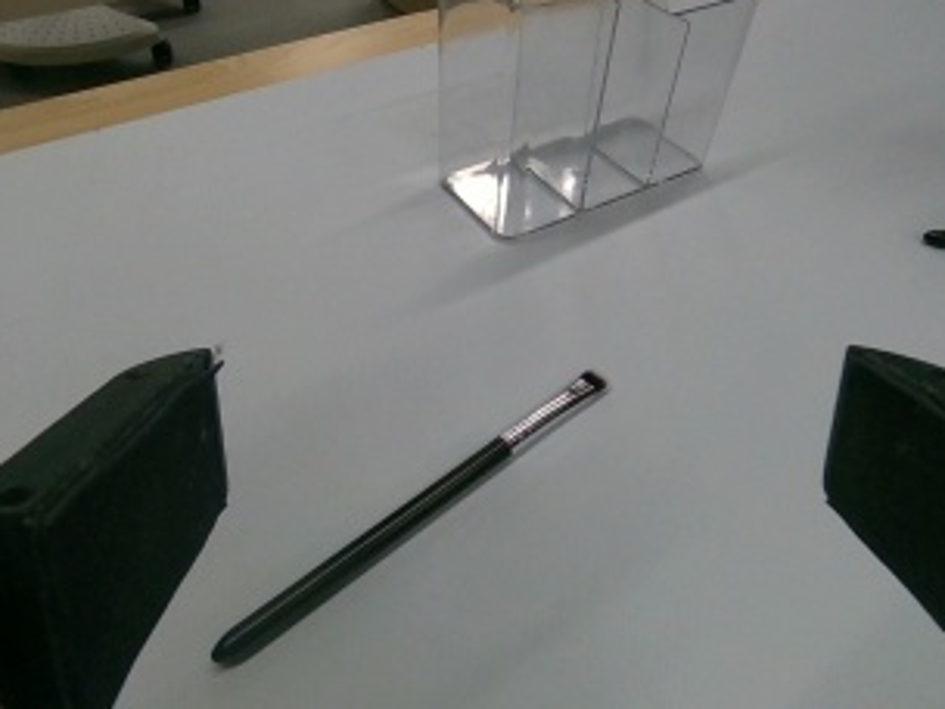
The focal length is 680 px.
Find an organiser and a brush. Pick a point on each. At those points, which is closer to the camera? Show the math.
Organiser: at (592, 85), depth ~ 26.1 cm
Brush: at (408, 517), depth ~ 20.2 cm
Depths: 20.2 < 26.1
Answer: brush
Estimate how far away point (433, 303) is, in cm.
27.1
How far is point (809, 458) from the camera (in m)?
0.22
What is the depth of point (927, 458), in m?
0.07
